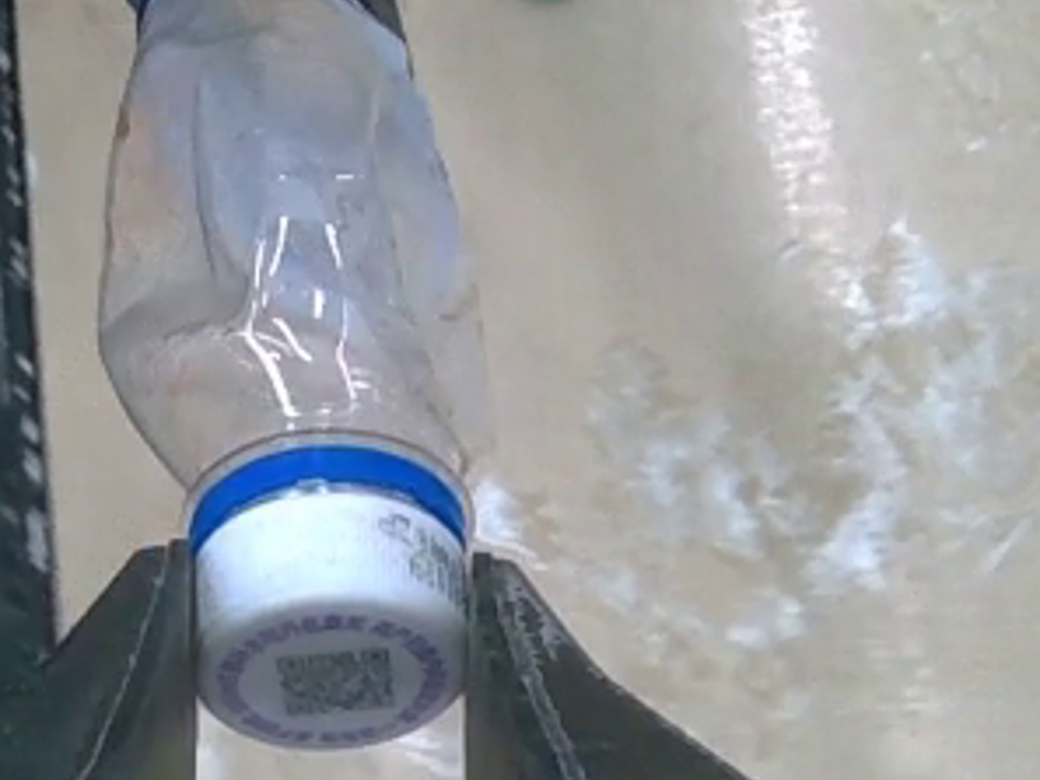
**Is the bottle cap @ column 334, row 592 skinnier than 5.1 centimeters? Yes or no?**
Yes

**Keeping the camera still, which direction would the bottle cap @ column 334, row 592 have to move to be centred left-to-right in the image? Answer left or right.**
Right

